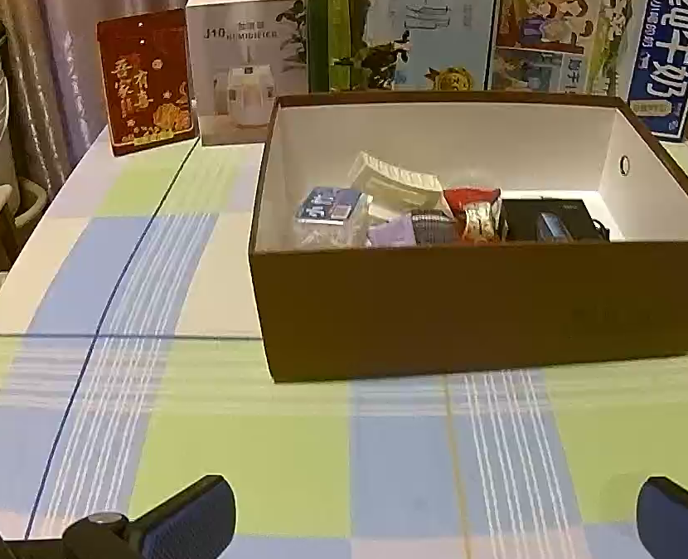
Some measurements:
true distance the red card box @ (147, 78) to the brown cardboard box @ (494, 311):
49.8 centimeters
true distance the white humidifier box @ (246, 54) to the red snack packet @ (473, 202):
31.7 centimeters
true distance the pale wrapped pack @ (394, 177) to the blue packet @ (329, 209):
7.2 centimeters
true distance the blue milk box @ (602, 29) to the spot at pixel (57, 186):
160.5 centimeters
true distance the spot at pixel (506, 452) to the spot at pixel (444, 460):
4.3 centimeters
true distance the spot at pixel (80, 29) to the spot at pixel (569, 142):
143.7 centimeters
